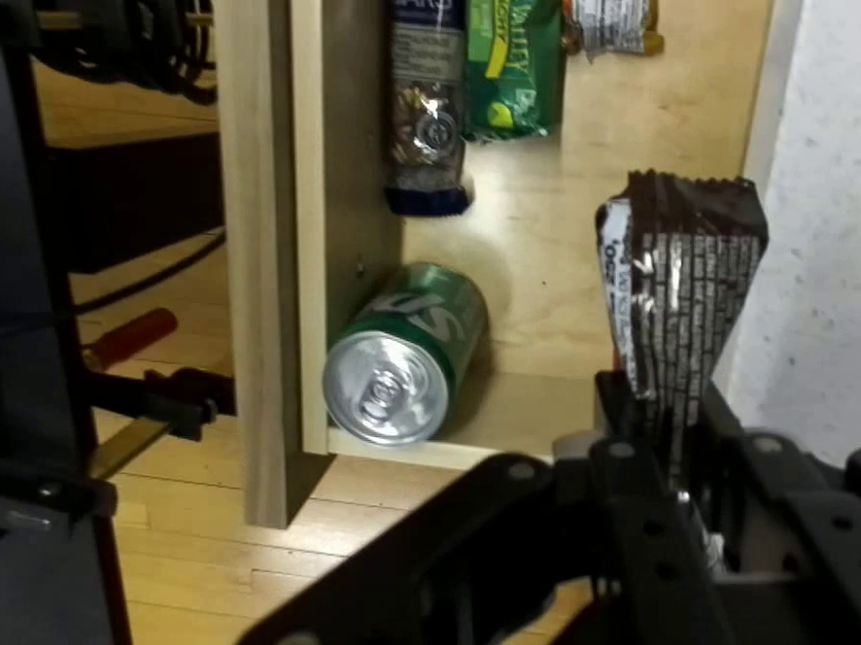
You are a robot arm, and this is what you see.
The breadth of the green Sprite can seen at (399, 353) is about 0.052 m.
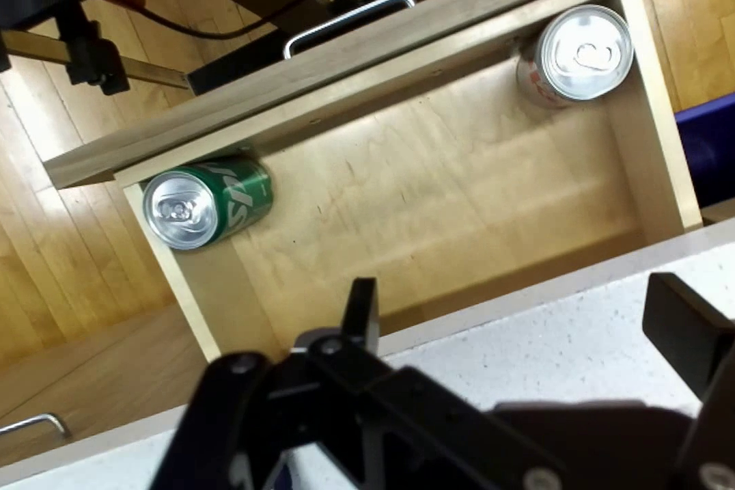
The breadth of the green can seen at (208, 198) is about 0.054 m.
